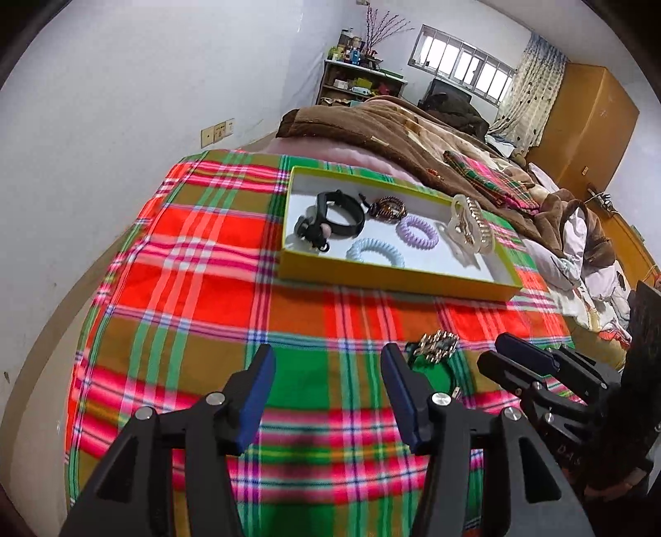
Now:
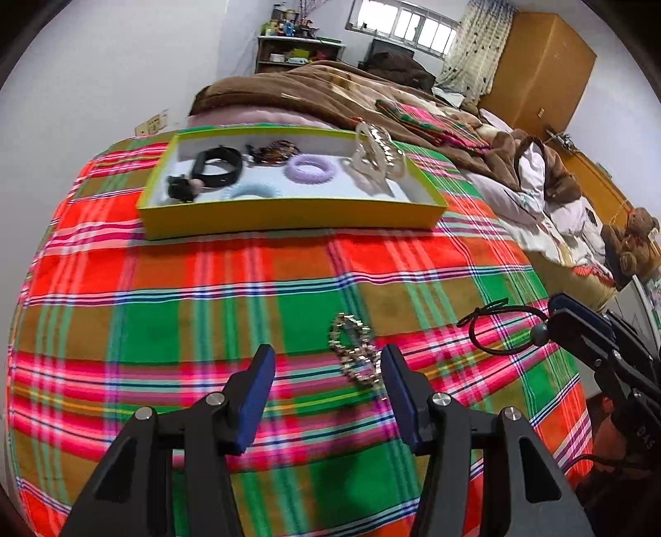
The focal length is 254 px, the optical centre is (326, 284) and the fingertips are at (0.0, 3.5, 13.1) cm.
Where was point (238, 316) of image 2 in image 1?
[379, 371]
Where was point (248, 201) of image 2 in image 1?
[384, 267]
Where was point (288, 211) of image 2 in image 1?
[412, 279]
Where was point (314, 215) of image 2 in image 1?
[429, 285]
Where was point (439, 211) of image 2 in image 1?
[515, 290]
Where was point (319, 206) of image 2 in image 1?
[435, 279]
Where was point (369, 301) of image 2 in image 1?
[470, 365]
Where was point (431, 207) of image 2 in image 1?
[512, 287]
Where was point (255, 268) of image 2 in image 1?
[389, 328]
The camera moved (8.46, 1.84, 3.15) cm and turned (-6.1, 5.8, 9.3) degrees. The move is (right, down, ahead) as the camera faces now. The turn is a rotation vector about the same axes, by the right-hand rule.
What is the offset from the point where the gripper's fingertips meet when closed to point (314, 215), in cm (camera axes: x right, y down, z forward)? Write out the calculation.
In image 1: (429, 285)
Lens distortion: too large to triangulate
Depth by eye ≈ 19.8 cm
Right of the camera = (x - centre x) × depth / focal length = (314 - 326) × 19.8 / 254 = -0.9 cm
Down from the camera = (y - centre y) × depth / focal length = (215 - 284) × 19.8 / 254 = -5.4 cm
Offset = (right, down, depth) - fingertips = (-0.9, -5.4, 19.8) - (0.0, 3.5, 13.1) = (-0.9, -8.9, 6.7) cm
If I closed now, would that point be between the fingertips? no
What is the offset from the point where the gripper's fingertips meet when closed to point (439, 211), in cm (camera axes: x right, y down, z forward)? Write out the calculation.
In image 1: (515, 290)
Lens distortion: too large to triangulate
Depth by eye ≈ 22.6 cm
Right of the camera ≈ 11.1 cm
Down from the camera ≈ -7.2 cm
Offset = (right, down, depth) - fingertips = (11.1, -7.2, 22.6) - (0.0, 3.5, 13.1) = (11.1, -10.7, 9.5) cm
If I closed now, would that point be between the fingertips? no
